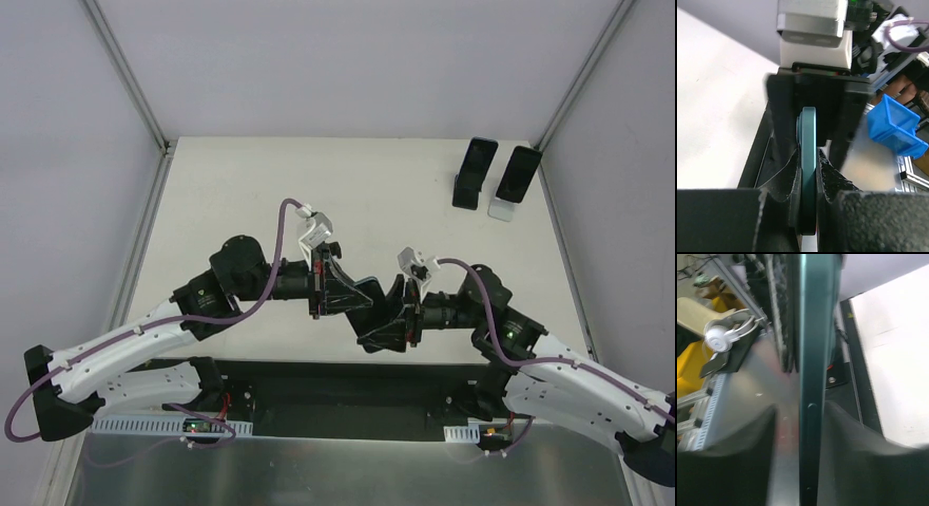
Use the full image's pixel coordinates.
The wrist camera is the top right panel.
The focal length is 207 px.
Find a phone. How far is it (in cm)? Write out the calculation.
Pixel: (809, 157)
Edge pixels: (806, 106), (809, 234)
Apparent size = sqrt((809 - 806)^2 + (234 - 106)^2) = 128 px
Real size: about 6.8 cm
Distance from the camera = focal length * real size / apparent size = 207 * 6.8 / 128 = 11.0 cm
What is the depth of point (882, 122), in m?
0.74
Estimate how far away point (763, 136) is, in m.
0.54
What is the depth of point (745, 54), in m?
0.66
